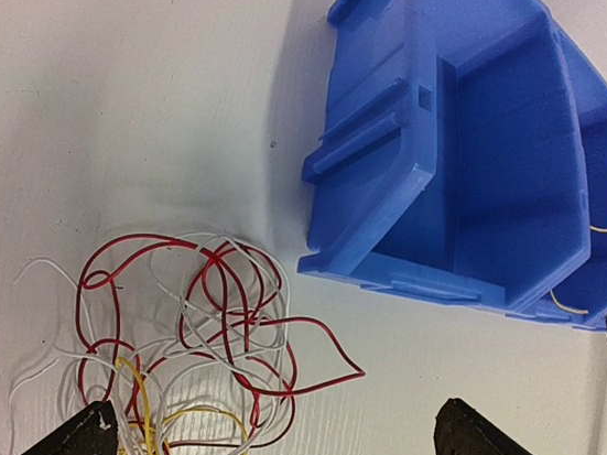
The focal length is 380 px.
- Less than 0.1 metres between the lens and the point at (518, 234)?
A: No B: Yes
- A
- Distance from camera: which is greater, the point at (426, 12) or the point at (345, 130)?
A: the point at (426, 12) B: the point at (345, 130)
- B
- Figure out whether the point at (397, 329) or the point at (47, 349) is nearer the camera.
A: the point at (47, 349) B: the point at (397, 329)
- A
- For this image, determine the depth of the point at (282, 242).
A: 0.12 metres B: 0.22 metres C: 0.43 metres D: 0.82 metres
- B
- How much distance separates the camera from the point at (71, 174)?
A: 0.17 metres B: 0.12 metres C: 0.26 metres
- A
